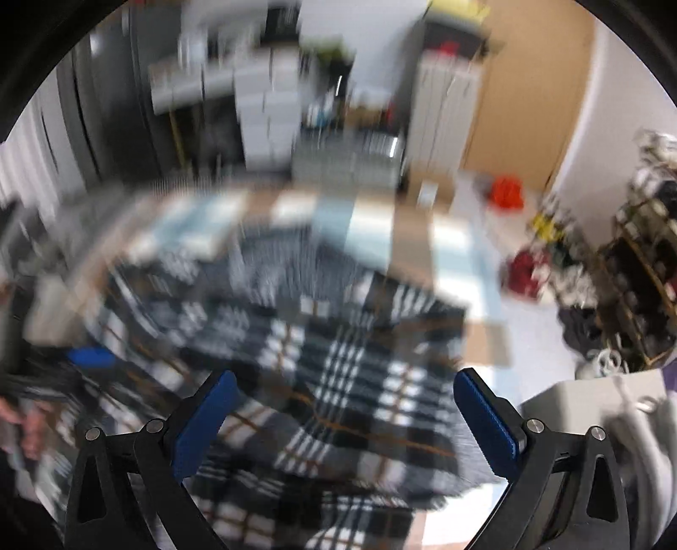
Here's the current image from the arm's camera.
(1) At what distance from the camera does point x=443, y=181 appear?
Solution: 40.3 inches
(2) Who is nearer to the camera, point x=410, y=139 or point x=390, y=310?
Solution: point x=390, y=310
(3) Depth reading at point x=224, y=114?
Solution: 49.6 inches
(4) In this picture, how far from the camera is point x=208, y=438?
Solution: 3.0 inches
